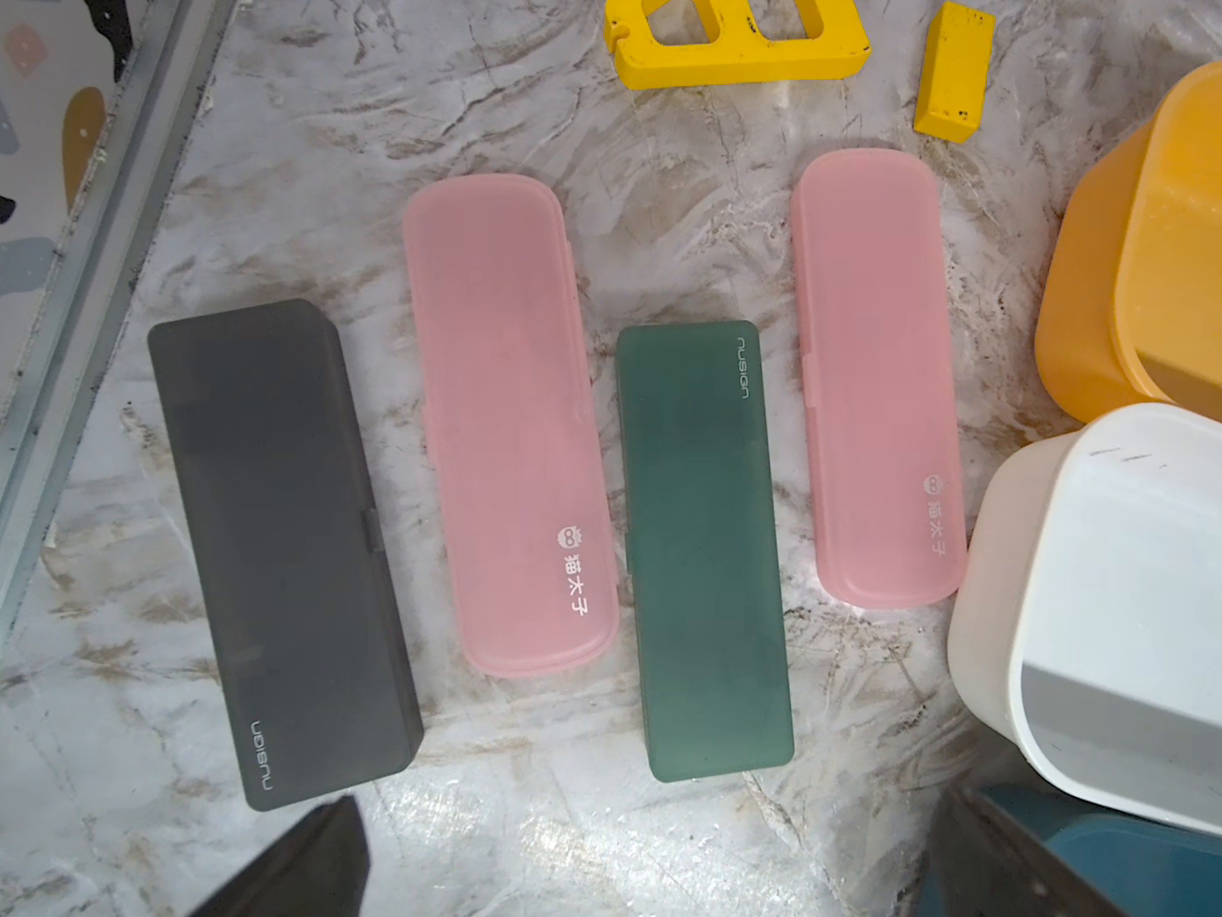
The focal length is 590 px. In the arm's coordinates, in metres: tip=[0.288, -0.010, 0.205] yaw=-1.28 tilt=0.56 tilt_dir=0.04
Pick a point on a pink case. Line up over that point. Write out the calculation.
Pink case: at (512, 430)
Going straight down, the gripper lands at: (591, 640)
Error right in the picture ≈ -0.036 m
Error up in the picture ≈ 0.090 m
Picture right, in the arm's axes = (cos(yaw), sin(yaw)) = (cos(-1.28), sin(-1.28)) = (0.287, -0.958)
Picture up, in the arm's axes = (-sin(yaw), cos(yaw)) = (0.958, 0.287)
Move = error right × picture right + error up × picture up = -0.036 × (0.287, -0.958) + 0.090 × (0.958, 0.287) = (0.076, 0.060) m
New position = tip + move = (0.288, -0.010) + (0.076, 0.060) = (0.364, 0.050) m
Distance to move = √(0.076² + 0.060²) = 0.097 m
Lined up already (within 0.02 m)? 0.097 ≥ 0.02, so no
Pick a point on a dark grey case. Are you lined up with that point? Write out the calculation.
Dark grey case: at (284, 558)
Going straight down, the gripper lands at: (591, 640)
Error right in the picture ≈ -0.128 m
Error up in the picture ≈ 0.037 m
Picture right, in the arm's axes = (cos(yaw), sin(yaw)) = (cos(-1.28), sin(-1.28)) = (0.287, -0.958)
Picture up, in the arm's axes = (-sin(yaw), cos(yaw)) = (0.958, 0.287)
Move = error right × picture right + error up × picture up = -0.128 × (0.287, -0.958) + 0.037 × (0.958, 0.287) = (-0.001, 0.133) m
New position = tip + move = (0.288, -0.010) + (-0.001, 0.133) = (0.287, 0.123) m
Distance to move = √((-0.001)² + 0.133²) = 0.133 m
Lined up (within 0.02 m)? 0.133 ≥ 0.02, so no
